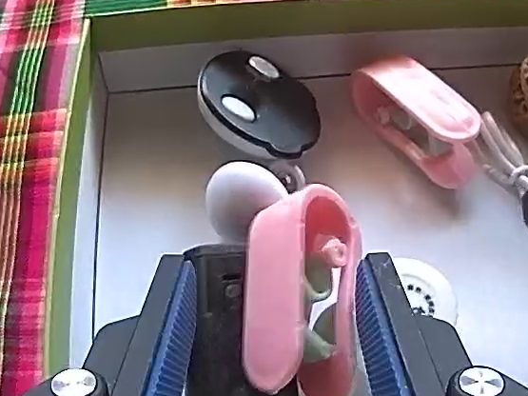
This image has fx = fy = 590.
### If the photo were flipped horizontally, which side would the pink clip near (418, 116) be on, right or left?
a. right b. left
b

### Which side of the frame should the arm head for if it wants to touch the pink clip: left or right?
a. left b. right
b

